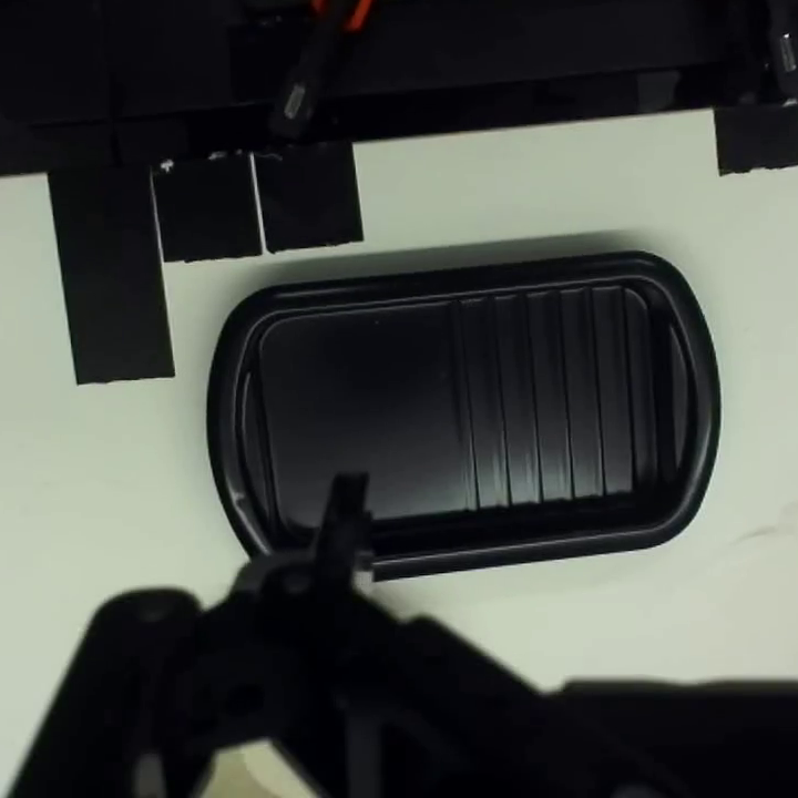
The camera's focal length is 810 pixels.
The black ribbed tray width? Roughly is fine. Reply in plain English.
About 157 mm.

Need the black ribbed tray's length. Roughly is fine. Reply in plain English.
270 mm end to end.

